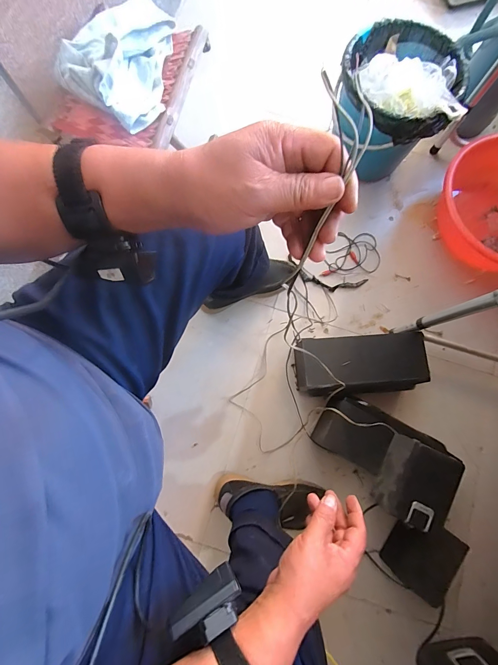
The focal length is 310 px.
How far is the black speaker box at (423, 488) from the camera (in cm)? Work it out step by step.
Endpoints: (431, 447), (402, 521)
Physical size ≈ 15.2 cm
Size in the image = √((431 - 402)² + (521 - 447)²) = 79 px
Depth = focal length · physical size / size in the image = 310 · 15.2 / 79 = 59.6 cm
